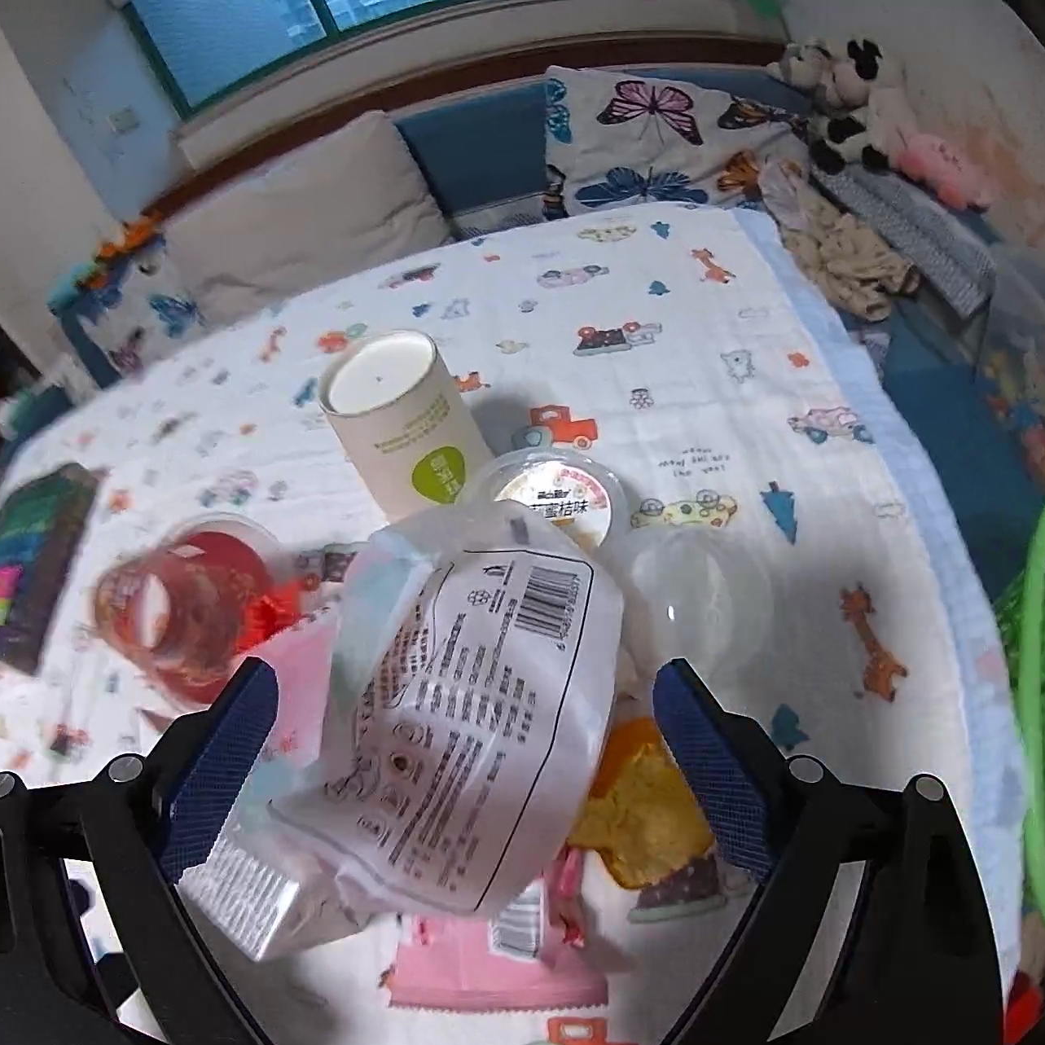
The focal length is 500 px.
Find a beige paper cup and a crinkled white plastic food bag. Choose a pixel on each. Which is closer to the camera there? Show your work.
Beige paper cup: at (401, 424), depth ≈ 18.6 cm
Crinkled white plastic food bag: at (470, 717), depth ≈ 11.5 cm
Comparison: 11.5 < 18.6
Closer: crinkled white plastic food bag
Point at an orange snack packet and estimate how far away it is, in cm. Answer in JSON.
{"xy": [645, 815], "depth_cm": 13.1}
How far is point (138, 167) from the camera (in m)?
1.077
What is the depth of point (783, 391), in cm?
22.7
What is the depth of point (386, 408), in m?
0.180
